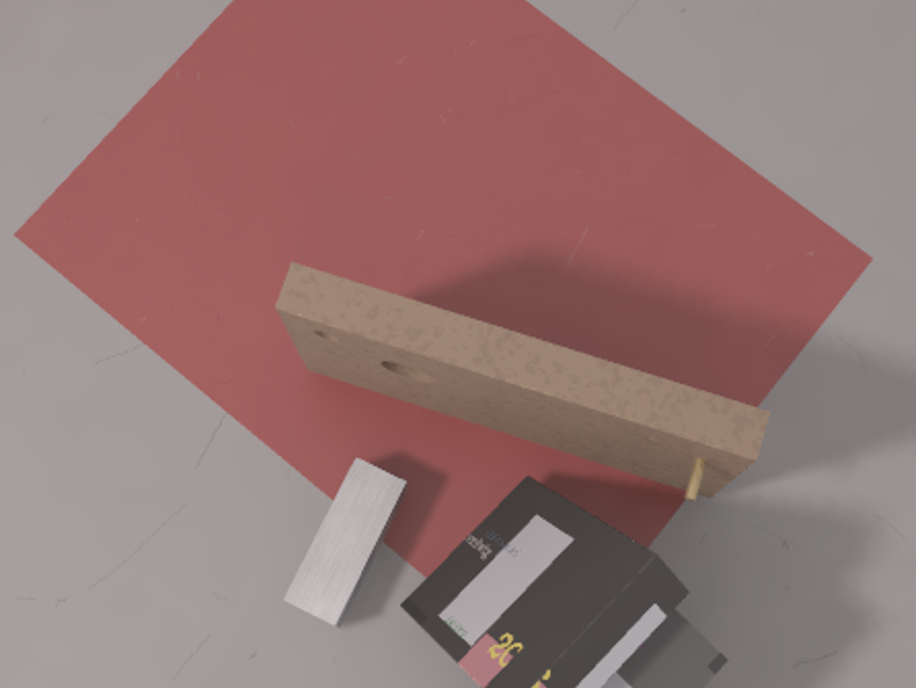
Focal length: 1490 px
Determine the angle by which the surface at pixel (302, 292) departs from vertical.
Approximately 90 degrees
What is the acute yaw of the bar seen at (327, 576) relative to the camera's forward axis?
Approximately 29 degrees
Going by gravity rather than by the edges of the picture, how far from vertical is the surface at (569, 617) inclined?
Approximately 32 degrees
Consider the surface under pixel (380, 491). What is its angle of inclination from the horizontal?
Approximately 0 degrees
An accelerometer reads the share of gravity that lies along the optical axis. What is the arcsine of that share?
Approximately 77 degrees
